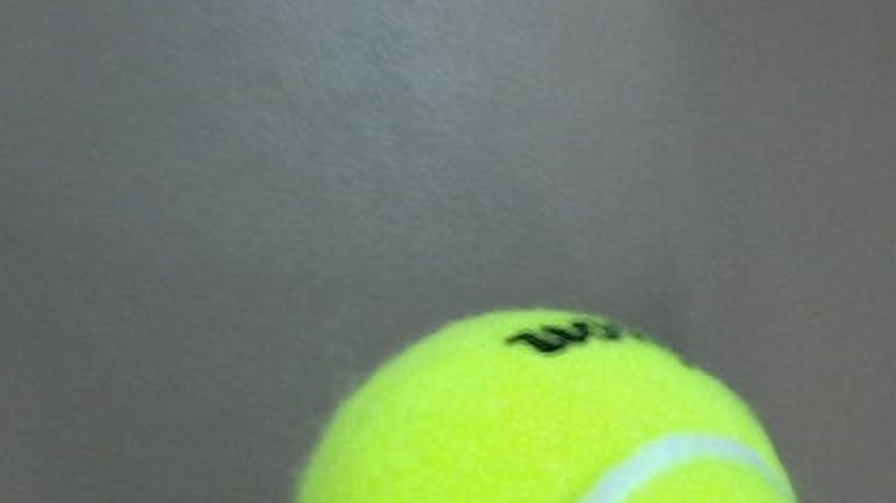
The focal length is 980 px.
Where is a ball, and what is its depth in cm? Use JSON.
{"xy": [533, 472], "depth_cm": 11.4}
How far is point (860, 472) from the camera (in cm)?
21.1
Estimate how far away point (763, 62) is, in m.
0.24
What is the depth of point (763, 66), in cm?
24.2
